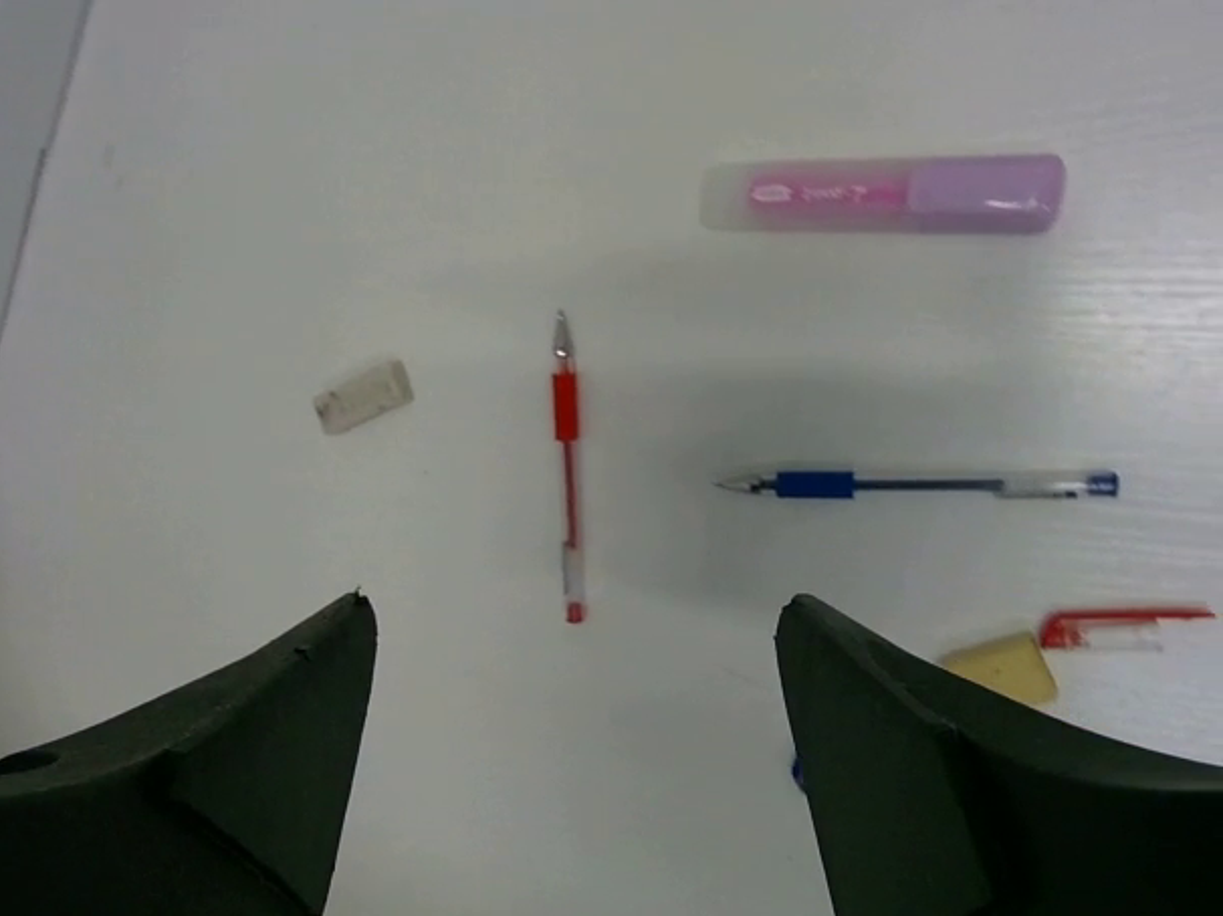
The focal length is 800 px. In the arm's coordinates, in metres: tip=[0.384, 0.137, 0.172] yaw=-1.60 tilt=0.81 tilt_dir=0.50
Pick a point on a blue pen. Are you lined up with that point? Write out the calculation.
Blue pen: pixel (840, 485)
Where the gripper would land if lowered vertically: (799, 475)
Gap right in the image ≈ 0.016 m
Gap up in the image ≈ -0.003 m
Image right, in the arm's axes = (cos(yaw), sin(yaw)) = (cos(-1.60), sin(-1.60)) = (-0.029, -1.000)
Image up, in the arm's axes = (-sin(yaw), cos(yaw)) = (1.000, -0.029)
Move = gap right × image right + gap up × image up = 0.016 × (-0.029, -1.000) + (-0.003) × (1.000, -0.029) = (-0.003, -0.016) m
Goal = tip + move = (0.384, 0.137) + (-0.003, -0.016) = (0.381, 0.121) m
Distance to move = √((-0.003)² + (-0.016)²) = 0.016 m
Lined up (within 0.02 m)? 0.016 < 0.02, so yes
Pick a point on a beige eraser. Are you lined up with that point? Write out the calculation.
Beige eraser: pixel (1010, 666)
Where the gripper would land if lowered vertically: (799, 475)
Gap right in the image ≈ 0.078 m
Gap up in the image ≈ -0.064 m
Image right, in the arm's axes = (cos(yaw), sin(yaw)) = (cos(-1.60), sin(-1.60)) = (-0.029, -1.000)
Image up, in the arm's axes = (-sin(yaw), cos(yaw)) = (1.000, -0.029)
Move = gap right × image right + gap up × image up = 0.078 × (-0.029, -1.000) + (-0.064) × (1.000, -0.029) = (-0.066, -0.076) m
Goal = tip + move = (0.384, 0.137) + (-0.066, -0.076) = (0.318, 0.061) m
Distance to move = √((-0.066)² + (-0.076)²) = 0.101 m
Lined up (within 0.02 m)? 0.101 ≥ 0.02, so no
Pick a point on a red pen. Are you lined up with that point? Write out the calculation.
Red pen: pixel (566, 362)
Where the gripper would land if lowered vertically: (799, 475)
Gap right in the image ≈ -0.100 m
Gap up in the image ≈ 0.042 m
Image right, in the arm's axes = (cos(yaw), sin(yaw)) = (cos(-1.60), sin(-1.60)) = (-0.029, -1.000)
Image up, in the arm's axes = (-sin(yaw), cos(yaw)) = (1.000, -0.029)
Move = gap right × image right + gap up × image up = -0.100 × (-0.029, -1.000) + 0.042 × (1.000, -0.029) = (0.045, 0.099) m
Goal = tip + move = (0.384, 0.137) + (0.045, 0.099) = (0.429, 0.236) m
Distance to move = √(0.045² + 0.099²) = 0.109 m
Lined up (within 0.02 m)? 0.109 ≥ 0.02, so no
